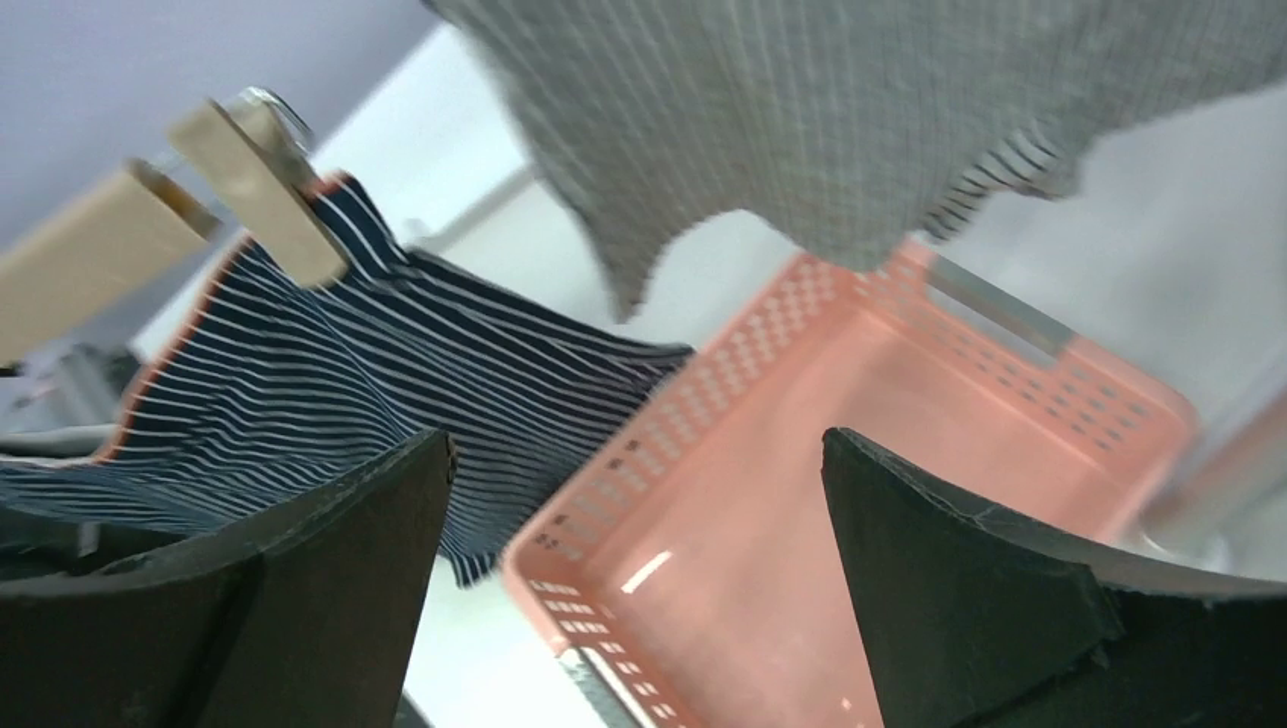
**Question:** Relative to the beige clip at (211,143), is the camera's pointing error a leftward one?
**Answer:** No.

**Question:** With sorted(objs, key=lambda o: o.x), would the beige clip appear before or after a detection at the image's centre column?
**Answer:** Before.

